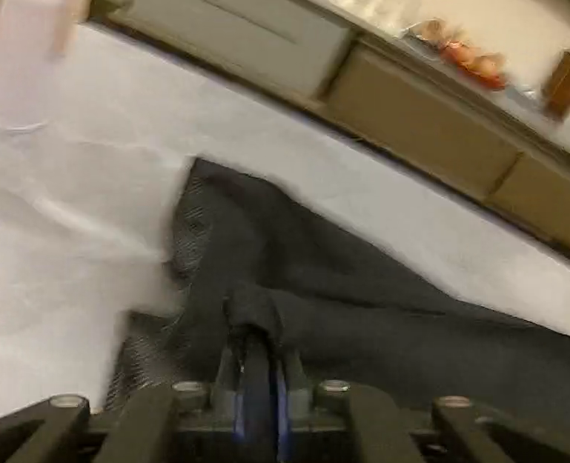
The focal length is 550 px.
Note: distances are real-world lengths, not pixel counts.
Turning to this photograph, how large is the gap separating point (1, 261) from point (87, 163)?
13.4cm

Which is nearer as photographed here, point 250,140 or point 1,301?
point 1,301

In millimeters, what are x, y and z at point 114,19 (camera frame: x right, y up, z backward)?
(-481, 608, -1444)

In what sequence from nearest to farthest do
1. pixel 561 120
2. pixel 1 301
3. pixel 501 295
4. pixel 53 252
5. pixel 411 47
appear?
pixel 1 301, pixel 53 252, pixel 501 295, pixel 411 47, pixel 561 120

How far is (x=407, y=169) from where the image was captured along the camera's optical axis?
157.2 cm

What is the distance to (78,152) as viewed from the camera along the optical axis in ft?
1.409

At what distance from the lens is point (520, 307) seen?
570 mm

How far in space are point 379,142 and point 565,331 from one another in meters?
1.018

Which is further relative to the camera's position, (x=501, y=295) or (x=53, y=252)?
(x=501, y=295)

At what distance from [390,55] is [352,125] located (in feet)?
0.739

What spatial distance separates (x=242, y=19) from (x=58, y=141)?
1.113 metres

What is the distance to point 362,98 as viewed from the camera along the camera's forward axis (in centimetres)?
147.1

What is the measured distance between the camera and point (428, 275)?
53.2 centimetres

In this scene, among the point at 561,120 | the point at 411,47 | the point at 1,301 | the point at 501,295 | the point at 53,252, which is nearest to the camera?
the point at 1,301

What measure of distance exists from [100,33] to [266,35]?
0.881m

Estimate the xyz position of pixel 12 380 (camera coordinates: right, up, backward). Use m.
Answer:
(-0.144, -0.079, -0.260)

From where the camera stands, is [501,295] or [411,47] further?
[411,47]

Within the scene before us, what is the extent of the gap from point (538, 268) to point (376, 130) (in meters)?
0.903

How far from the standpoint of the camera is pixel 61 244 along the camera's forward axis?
0.348m

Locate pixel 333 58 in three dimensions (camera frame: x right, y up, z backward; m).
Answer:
(0.133, 0.468, -1.446)

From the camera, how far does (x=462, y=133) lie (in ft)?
4.865

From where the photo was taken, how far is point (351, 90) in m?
1.462

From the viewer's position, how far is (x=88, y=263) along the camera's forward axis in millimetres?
348
